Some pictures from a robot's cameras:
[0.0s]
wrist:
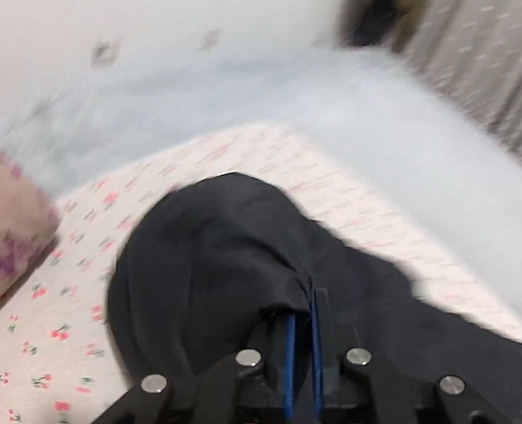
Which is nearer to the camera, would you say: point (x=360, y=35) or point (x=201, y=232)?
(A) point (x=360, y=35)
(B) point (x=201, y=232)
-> (B) point (x=201, y=232)
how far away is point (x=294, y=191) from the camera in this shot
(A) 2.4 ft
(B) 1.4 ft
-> (B) 1.4 ft
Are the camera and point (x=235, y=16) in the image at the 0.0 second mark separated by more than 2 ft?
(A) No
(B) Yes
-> (B) Yes
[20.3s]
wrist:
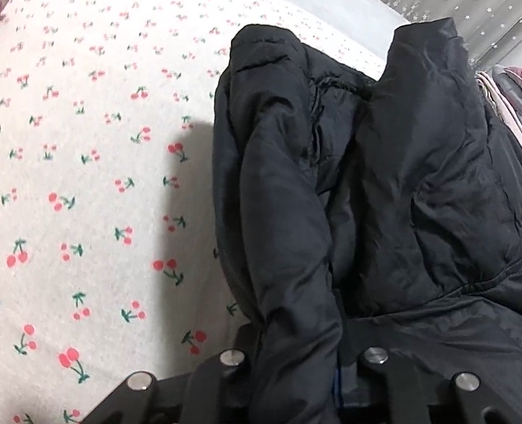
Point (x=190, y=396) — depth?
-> 0.2 ft
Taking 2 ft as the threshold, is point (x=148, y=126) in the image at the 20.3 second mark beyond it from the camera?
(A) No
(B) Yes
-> (A) No
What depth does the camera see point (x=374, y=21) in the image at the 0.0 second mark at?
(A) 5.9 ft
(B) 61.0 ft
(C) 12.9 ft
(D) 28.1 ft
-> (A) 5.9 ft
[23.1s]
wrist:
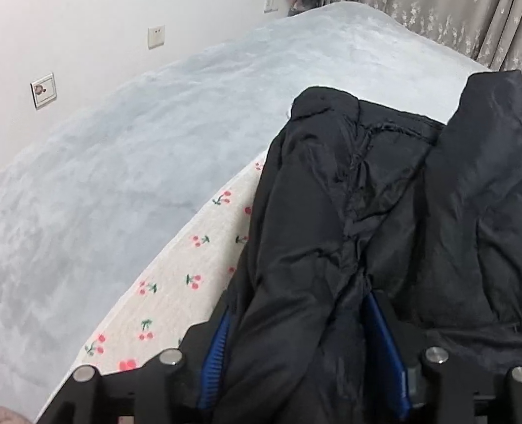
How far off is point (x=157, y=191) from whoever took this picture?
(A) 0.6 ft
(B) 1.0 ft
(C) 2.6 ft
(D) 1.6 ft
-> (B) 1.0 ft
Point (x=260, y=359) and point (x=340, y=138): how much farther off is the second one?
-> 0.2 ft
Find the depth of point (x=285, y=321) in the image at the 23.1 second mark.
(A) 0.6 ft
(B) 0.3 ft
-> (B) 0.3 ft
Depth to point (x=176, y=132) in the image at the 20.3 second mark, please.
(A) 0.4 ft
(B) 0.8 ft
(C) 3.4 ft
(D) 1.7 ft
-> (B) 0.8 ft
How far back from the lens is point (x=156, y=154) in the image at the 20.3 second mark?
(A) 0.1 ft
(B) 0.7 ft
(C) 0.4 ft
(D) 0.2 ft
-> (B) 0.7 ft
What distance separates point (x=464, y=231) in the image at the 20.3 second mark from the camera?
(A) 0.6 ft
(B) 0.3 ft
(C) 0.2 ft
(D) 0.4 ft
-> (D) 0.4 ft
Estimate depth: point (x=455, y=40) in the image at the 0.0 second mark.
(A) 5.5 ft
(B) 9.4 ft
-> (A) 5.5 ft
